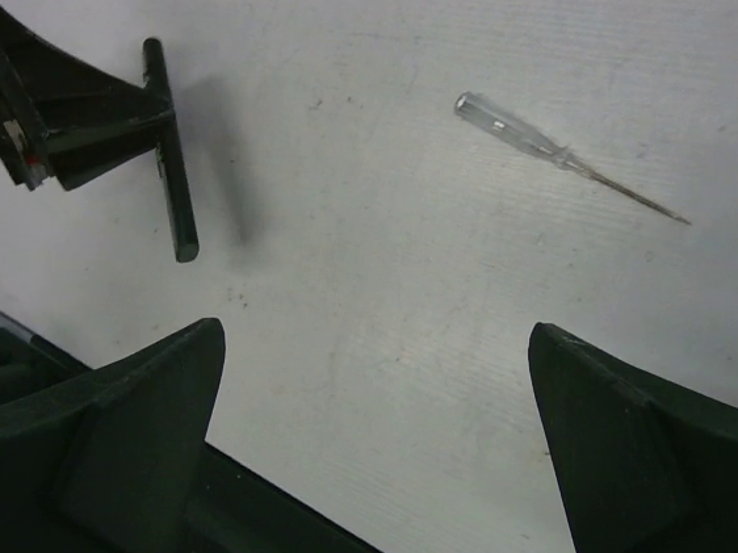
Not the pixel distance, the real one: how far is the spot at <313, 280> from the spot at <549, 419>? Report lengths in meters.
0.241 m

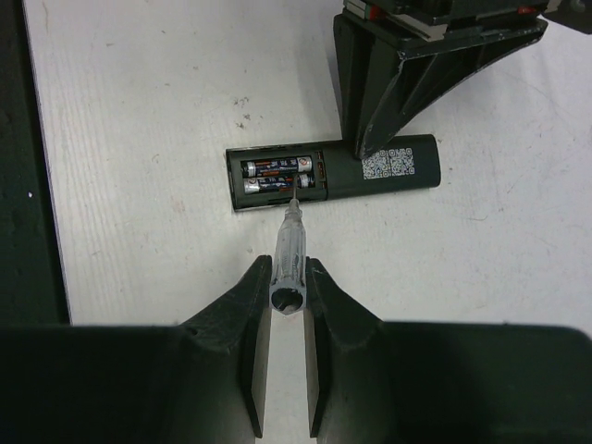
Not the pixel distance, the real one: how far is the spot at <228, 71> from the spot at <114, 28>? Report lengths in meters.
0.072 m

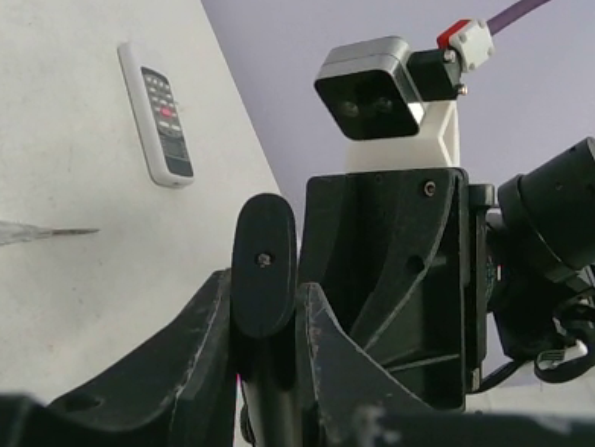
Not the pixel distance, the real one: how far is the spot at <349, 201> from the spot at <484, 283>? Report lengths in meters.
0.072 m

